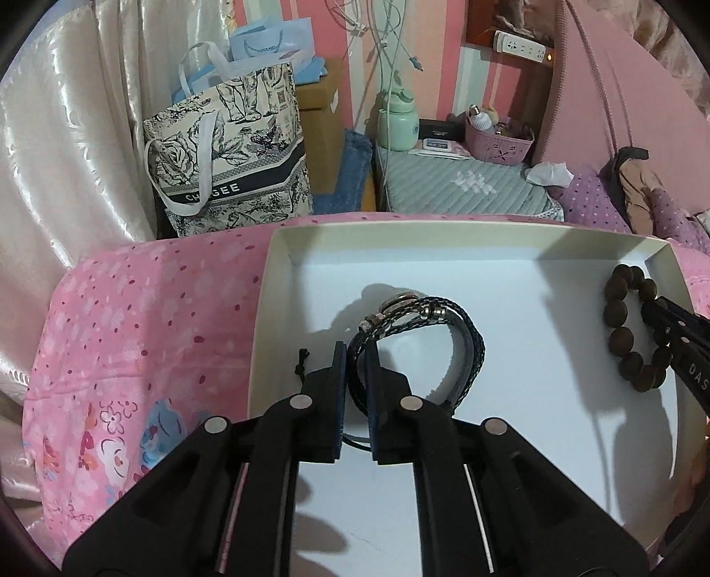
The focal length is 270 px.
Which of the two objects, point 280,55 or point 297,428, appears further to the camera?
point 280,55

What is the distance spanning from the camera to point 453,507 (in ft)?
0.133

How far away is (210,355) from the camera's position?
12.0 cm

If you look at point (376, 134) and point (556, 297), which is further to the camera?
point (376, 134)

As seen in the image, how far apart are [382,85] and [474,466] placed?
2.548ft

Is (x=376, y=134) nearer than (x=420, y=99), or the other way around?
(x=420, y=99)

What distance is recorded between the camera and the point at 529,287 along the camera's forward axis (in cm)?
14.0

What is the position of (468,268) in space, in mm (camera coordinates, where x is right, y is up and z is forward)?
(64, 8, 146)

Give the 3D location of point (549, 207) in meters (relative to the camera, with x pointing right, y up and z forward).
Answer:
(0.501, 0.196, 0.558)

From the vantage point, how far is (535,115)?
537mm

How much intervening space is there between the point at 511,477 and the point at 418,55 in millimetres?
772

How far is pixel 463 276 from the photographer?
144 millimetres

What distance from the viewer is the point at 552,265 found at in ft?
0.476

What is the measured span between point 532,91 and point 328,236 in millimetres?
819

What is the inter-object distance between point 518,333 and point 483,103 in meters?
0.777

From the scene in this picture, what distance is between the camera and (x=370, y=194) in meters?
0.643

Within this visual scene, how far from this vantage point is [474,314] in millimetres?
135

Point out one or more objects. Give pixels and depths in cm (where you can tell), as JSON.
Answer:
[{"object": "dark braided bracelet", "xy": [471, 351]}, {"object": "white tray", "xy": [444, 248], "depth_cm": 13.8}, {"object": "printed tote bag", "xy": [231, 168], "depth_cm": 33.2}]
